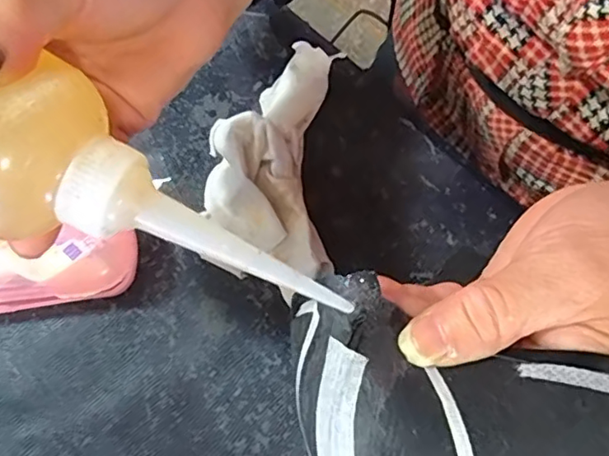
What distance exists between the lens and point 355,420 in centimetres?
15.8

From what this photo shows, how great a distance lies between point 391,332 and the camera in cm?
17.7

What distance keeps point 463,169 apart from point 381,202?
0.177 ft

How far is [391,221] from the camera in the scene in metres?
0.336

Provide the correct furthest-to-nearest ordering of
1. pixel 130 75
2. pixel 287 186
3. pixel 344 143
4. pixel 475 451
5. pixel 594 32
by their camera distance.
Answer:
pixel 344 143
pixel 287 186
pixel 594 32
pixel 130 75
pixel 475 451

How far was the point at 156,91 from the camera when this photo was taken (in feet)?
0.746

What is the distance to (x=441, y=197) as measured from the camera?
0.338m

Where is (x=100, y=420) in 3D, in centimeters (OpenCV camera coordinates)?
(-11.2, 10.6, 31.3)

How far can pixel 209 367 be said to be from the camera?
31.9 cm

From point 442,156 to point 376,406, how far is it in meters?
0.217

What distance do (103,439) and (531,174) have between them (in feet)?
1.040

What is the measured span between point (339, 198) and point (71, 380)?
7.28 inches

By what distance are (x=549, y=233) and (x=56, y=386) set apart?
27.0 centimetres

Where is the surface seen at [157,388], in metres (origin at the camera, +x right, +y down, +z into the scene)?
(-0.082, 0.089, 0.317)

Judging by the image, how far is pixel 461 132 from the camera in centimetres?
48.1

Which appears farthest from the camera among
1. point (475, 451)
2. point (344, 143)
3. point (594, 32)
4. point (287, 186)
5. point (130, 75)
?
point (344, 143)

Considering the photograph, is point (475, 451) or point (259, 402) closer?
point (475, 451)

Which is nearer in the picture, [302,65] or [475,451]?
[475,451]

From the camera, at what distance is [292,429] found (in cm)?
31.0

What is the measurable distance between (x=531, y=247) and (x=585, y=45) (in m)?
0.134

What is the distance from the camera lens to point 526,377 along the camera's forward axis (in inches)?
6.53

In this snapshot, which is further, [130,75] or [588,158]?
[588,158]

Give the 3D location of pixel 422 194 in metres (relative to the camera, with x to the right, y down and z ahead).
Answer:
(0.070, -0.020, 0.339)
